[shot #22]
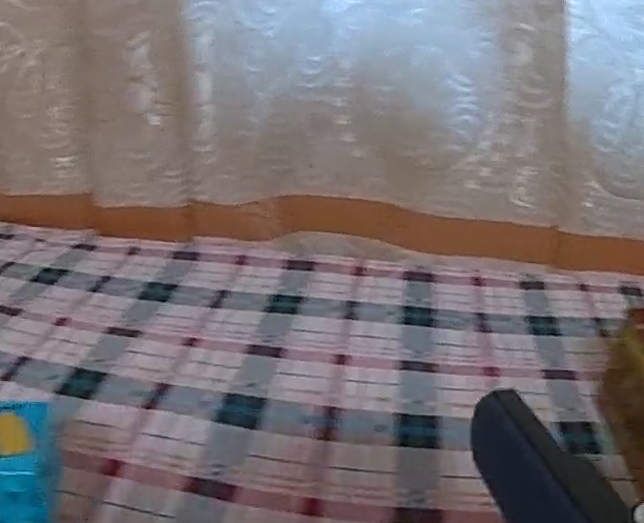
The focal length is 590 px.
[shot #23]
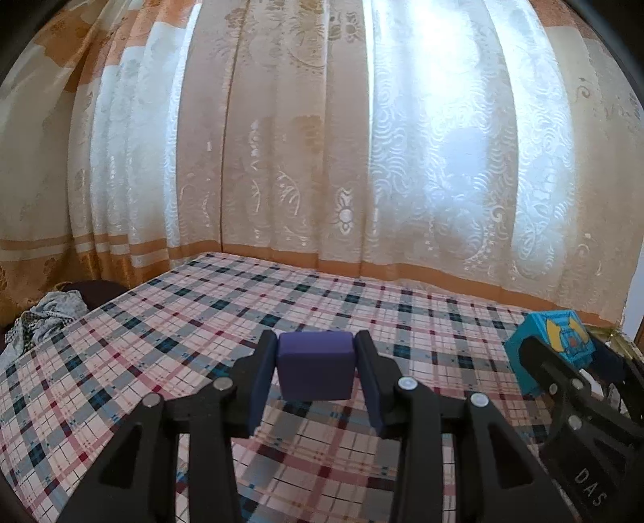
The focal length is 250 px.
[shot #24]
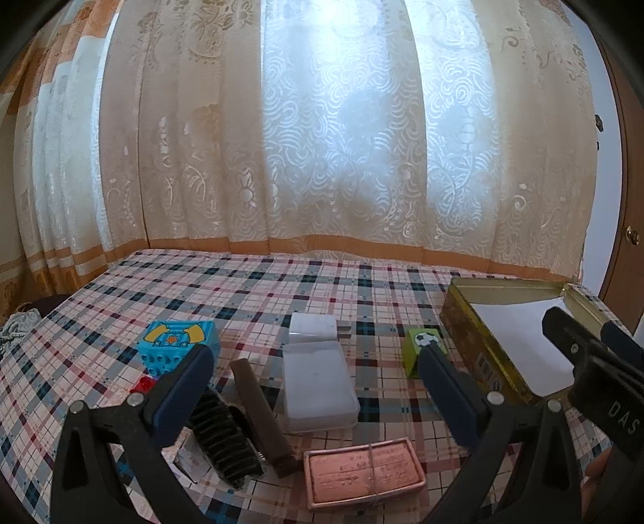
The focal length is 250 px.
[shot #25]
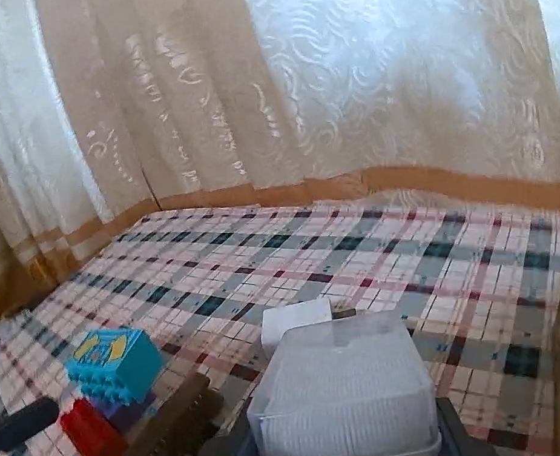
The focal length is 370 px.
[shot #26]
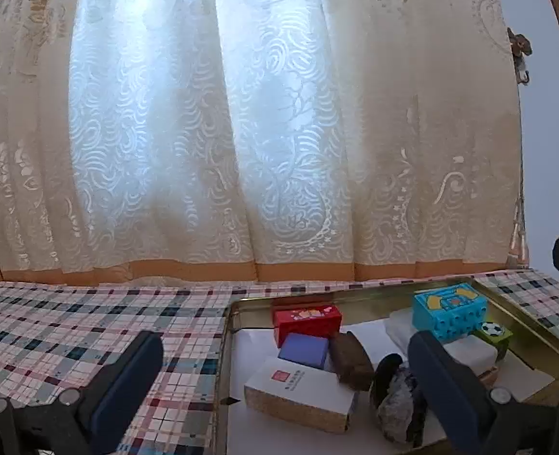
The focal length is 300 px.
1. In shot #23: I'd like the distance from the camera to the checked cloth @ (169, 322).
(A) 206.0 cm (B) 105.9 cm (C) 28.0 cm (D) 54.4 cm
C
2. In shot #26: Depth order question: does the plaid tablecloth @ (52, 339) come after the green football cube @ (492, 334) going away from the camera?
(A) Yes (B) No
A
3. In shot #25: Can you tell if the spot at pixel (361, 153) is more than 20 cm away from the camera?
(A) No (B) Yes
B
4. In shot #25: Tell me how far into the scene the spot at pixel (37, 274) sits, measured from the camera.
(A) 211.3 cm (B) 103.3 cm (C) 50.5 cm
B
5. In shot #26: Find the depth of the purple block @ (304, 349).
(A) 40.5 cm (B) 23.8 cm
B
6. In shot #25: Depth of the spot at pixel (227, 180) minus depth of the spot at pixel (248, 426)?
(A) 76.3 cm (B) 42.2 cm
B
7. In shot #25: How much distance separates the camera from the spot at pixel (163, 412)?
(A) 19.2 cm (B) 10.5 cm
A
